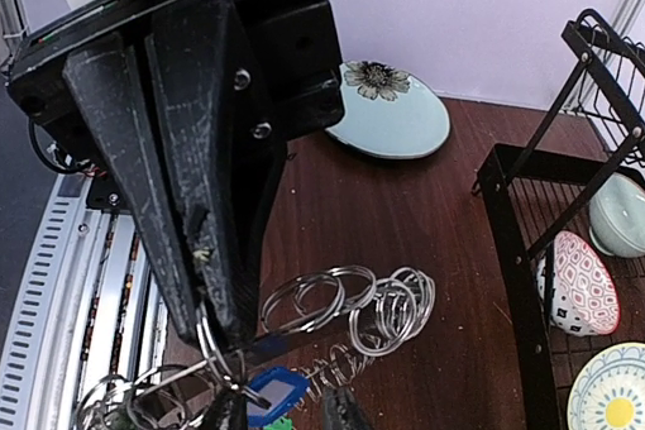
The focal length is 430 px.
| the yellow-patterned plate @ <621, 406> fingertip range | 426mm. |
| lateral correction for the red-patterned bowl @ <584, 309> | 291mm to the right. |
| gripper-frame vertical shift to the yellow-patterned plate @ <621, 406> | 236mm down. |
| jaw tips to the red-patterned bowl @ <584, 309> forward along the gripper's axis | 184mm. |
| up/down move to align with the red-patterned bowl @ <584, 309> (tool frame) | 157mm down. |
